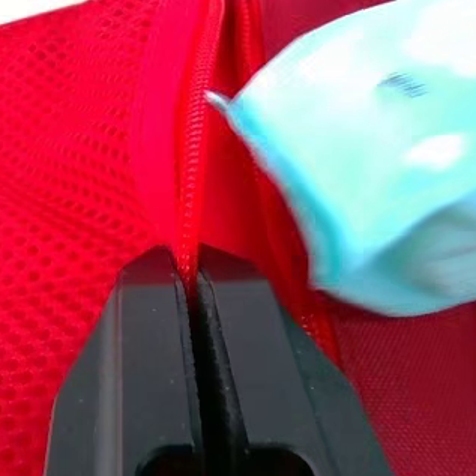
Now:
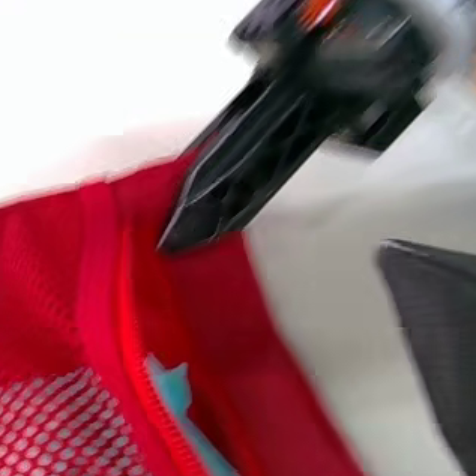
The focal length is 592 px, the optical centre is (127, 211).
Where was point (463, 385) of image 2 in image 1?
on the gripper
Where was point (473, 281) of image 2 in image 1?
on the gripper
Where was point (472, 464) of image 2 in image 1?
on the gripper
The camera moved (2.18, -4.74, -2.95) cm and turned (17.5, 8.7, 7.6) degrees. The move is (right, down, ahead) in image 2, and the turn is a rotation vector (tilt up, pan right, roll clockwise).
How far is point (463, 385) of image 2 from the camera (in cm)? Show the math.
Match in image 1: it moves with the camera, so can't triangulate
Depth ~ 7.8 cm
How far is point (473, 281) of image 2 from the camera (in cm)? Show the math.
Match in image 1: it moves with the camera, so can't triangulate
Depth ~ 7.5 cm
